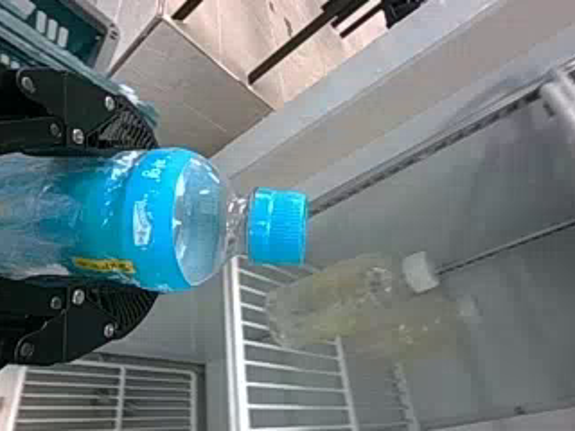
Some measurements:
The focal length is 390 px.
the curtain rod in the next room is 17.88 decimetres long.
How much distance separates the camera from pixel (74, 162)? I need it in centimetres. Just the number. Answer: 15.4
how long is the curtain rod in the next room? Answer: 17.88 decimetres
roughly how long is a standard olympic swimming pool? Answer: 50 metres
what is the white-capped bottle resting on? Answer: it's on a white wire rack next to a smooth grey panel.
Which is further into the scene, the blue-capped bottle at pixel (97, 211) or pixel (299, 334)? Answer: pixel (299, 334)
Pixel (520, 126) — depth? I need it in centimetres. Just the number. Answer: 31.3
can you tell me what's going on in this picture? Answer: a black gripper is holding a bottle with a blue cap and blue label, with another bottle with a white cap resting on a white wire rack beyond it.
